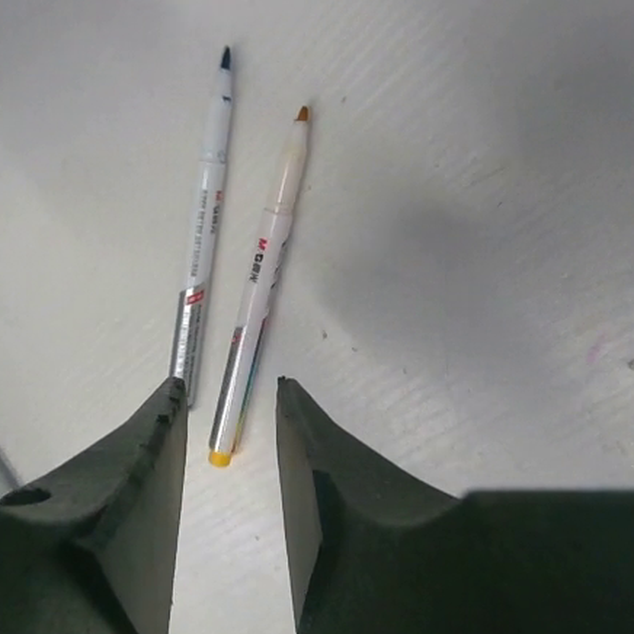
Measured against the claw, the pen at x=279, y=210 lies right.
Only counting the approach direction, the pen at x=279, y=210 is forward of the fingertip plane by 3 inches.
